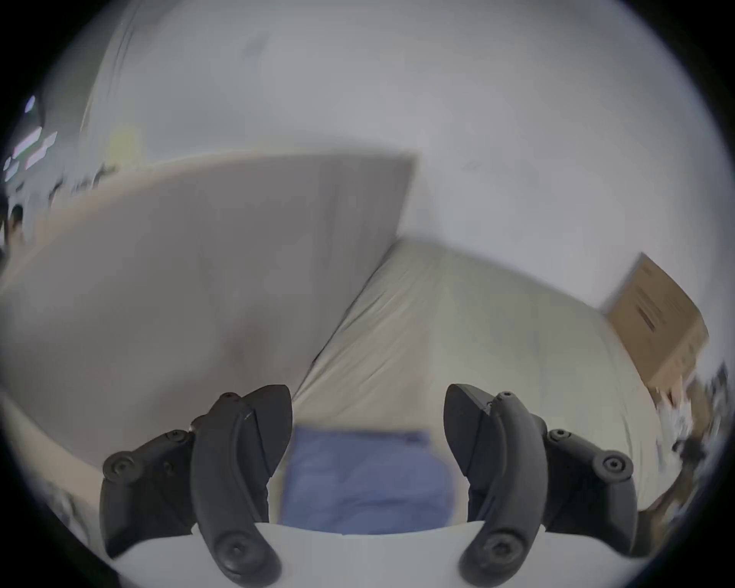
**Question:** closer to camera: point (366, 390) or point (302, 443)?
**Answer:** Point (302, 443), I think.

**Question:** the camera and point (182, 223) less than 0.04 meters apart?
**Answer:** no

**Question:** How far back from the lens is point (527, 170)? A rough figure will do.
**Answer:** I'd estimate 0.70 meters.

**Question:** From this vantage point, how far off is point (441, 185)? A rough figure will do.
**Answer:** Approximately 0.88 meters.

**Question:** From where this photo was taken, how far away is point (303, 393)? A rough figure will do.
**Answer:** 0.38 meters, roughly.

**Question:** Distance of point (384, 486) from the lens? A rough figure will do.
**Answer:** It's roughly 0.25 meters from the lens.

